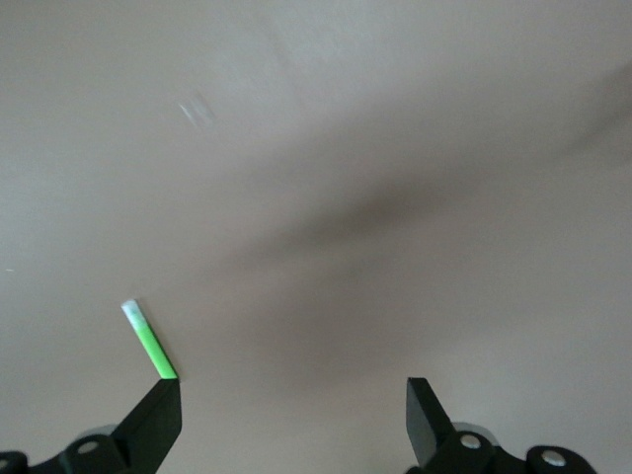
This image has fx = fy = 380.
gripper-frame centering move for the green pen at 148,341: Left 202 mm / down 89 mm.
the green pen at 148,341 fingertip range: 373 mm.
